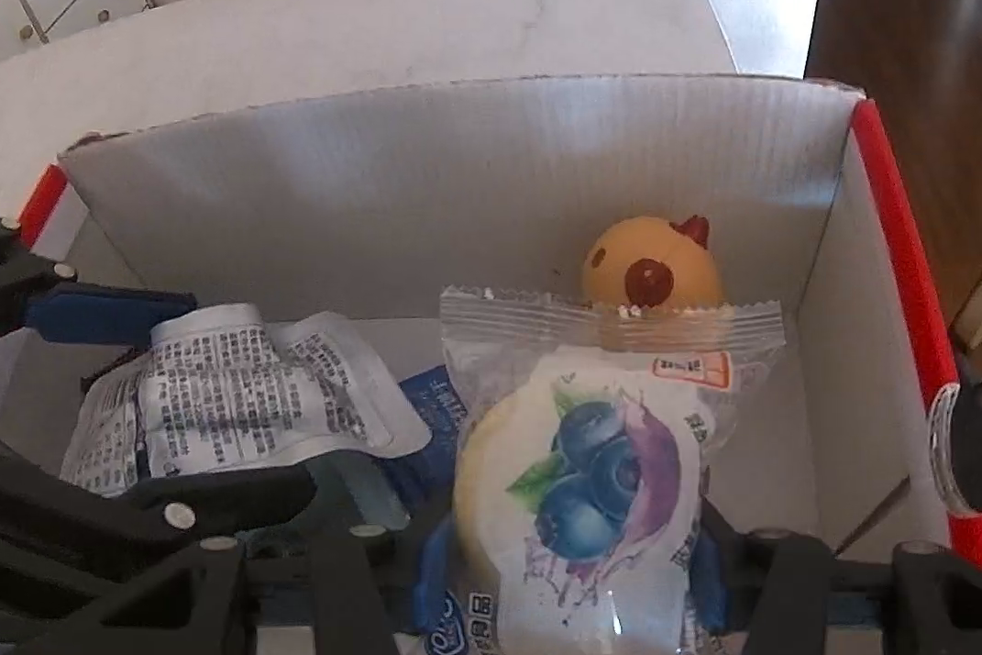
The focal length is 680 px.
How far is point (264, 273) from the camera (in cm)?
24.4
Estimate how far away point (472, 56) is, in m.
0.37
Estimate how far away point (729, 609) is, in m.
0.09
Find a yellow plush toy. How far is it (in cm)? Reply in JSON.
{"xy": [645, 260], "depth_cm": 18.4}
